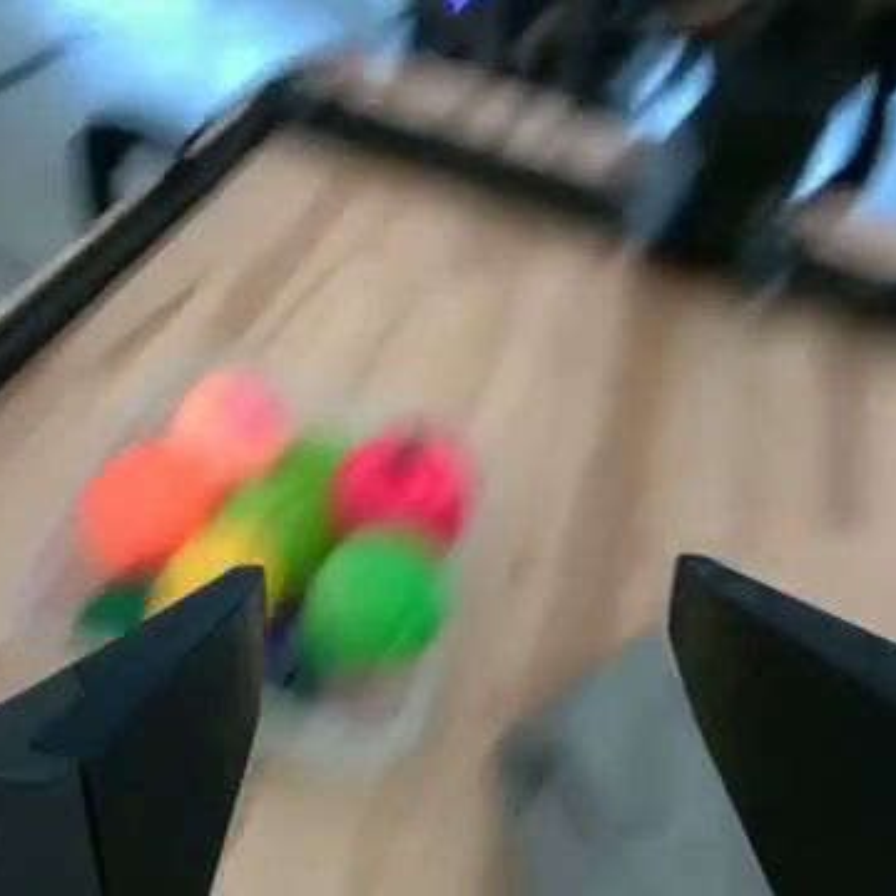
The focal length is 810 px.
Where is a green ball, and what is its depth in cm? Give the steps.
Location: (379, 596)
Edge pixels: (307, 602), (446, 602)
Size in pixels = 446 - 307 = 139 px
True size: about 5.1 cm
Distance from the camera = focal length * true size / size in pixels = 810 * 5.1 / 139 = 29.7 cm
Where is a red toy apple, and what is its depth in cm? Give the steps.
Location: (401, 486)
Edge pixels: (339, 473), (469, 493)
Size in pixels = sqrt((469 - 339)^2 + (493 - 473)^2) = 132 px
True size: about 5.4 cm
Distance from the camera = focal length * true size / size in pixels = 810 * 5.4 / 132 = 33.1 cm
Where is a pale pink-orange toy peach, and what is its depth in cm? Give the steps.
Location: (230, 426)
Edge pixels: (190, 391), (279, 455)
Size in pixels = sqrt((279 - 190)^2 + (455 - 391)^2) = 110 px
True size: about 5.0 cm
Distance from the camera = focal length * true size / size in pixels = 810 * 5.0 / 110 = 36.8 cm
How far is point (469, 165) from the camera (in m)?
0.67
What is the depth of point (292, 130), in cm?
68.5
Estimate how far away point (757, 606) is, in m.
0.09
